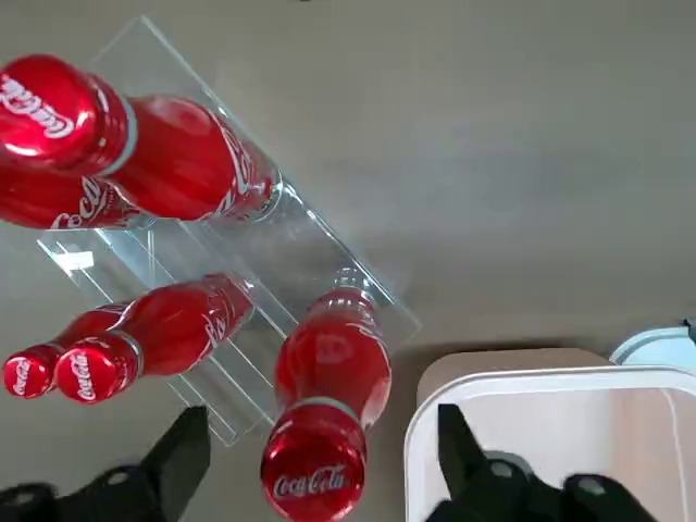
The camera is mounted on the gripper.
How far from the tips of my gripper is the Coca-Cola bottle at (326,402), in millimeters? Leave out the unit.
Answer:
34
